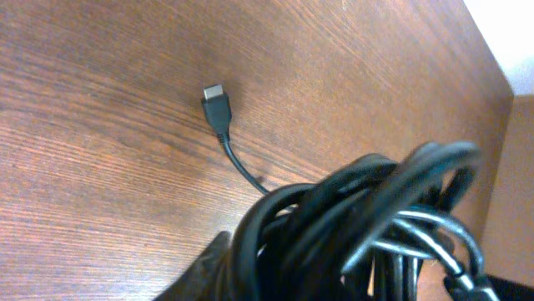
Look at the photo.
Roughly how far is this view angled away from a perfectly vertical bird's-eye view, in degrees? 36
